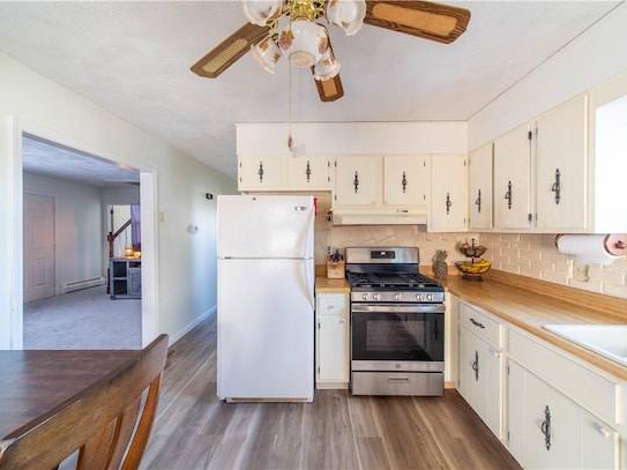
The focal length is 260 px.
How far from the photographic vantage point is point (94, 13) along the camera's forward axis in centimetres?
136

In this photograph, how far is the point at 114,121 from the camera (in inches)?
101

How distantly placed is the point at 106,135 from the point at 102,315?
3465 mm

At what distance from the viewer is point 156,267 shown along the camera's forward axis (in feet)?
10.2

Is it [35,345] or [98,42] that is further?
[35,345]

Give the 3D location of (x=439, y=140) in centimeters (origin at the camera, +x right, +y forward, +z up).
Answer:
(125, 250, 93)

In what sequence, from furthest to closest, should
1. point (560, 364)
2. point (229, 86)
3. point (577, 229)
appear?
point (229, 86)
point (577, 229)
point (560, 364)

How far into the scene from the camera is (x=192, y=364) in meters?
2.87

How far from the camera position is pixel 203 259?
432cm

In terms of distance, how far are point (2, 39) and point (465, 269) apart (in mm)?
3575

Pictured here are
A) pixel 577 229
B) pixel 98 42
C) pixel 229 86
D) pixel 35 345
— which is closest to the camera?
pixel 577 229

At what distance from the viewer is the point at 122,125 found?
2663 millimetres

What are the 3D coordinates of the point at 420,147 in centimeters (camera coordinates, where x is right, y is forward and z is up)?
(107, 252, 86)

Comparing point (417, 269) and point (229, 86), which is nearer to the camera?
point (229, 86)

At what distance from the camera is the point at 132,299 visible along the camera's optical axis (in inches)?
221

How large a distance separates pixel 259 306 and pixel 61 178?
6.21 meters

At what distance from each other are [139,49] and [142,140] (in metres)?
1.54

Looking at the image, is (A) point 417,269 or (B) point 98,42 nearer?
(B) point 98,42

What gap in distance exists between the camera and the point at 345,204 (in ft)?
8.45

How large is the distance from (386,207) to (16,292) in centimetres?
270

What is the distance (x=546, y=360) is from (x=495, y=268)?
1.42 meters

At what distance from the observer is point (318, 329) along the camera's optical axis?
223 cm

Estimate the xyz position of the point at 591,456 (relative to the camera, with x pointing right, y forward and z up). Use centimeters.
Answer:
(111, 96, -88)
